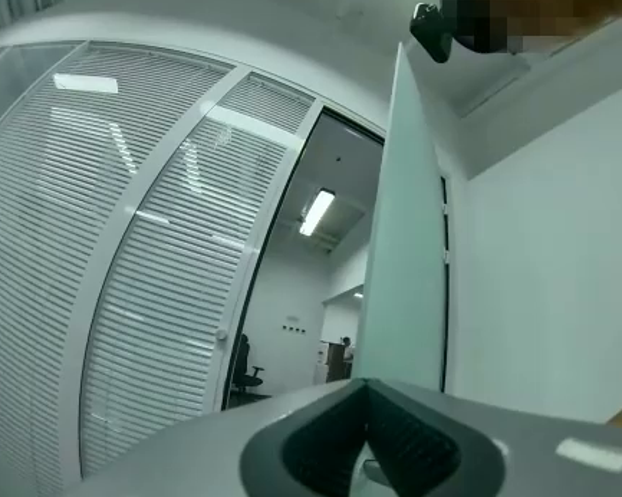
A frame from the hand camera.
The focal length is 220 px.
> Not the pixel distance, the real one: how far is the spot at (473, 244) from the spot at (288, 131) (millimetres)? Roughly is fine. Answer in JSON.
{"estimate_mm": 1022}
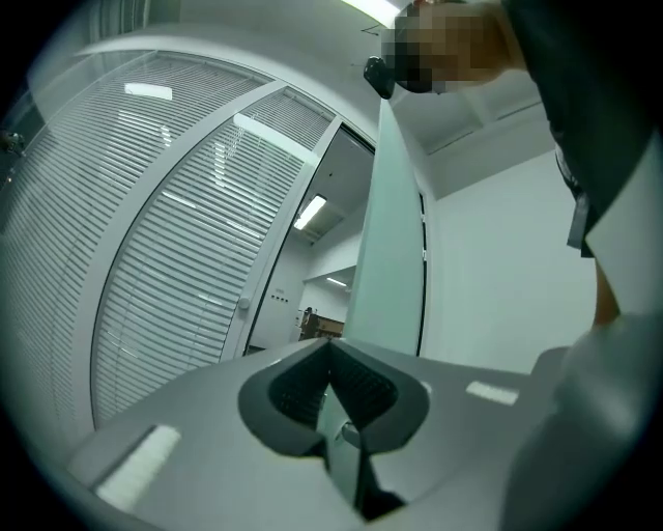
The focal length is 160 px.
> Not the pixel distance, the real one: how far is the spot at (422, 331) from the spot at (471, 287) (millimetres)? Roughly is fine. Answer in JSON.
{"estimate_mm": 401}
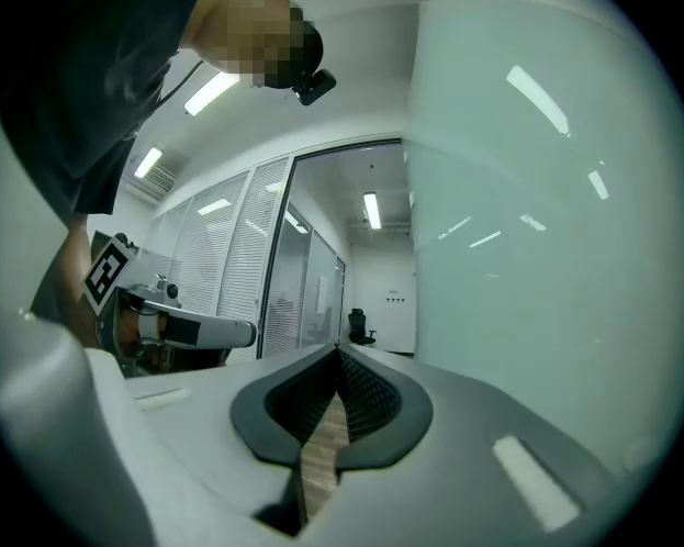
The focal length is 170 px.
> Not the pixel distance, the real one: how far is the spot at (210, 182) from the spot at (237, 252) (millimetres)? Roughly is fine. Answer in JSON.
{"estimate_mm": 1174}
